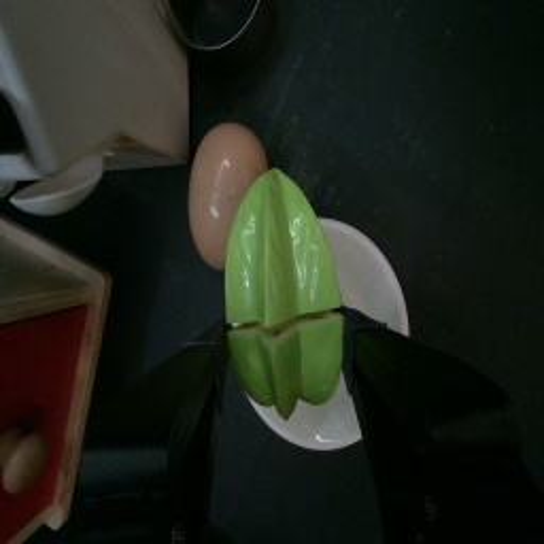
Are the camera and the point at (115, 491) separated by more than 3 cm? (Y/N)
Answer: Y
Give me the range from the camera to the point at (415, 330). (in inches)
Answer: 7.9 in
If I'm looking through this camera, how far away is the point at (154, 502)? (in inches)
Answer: 2.7 in
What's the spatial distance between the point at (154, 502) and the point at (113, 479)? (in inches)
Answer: 0.4 in
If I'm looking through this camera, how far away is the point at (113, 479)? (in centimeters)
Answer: 6.9 cm
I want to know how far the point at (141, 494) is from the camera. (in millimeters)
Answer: 69 mm
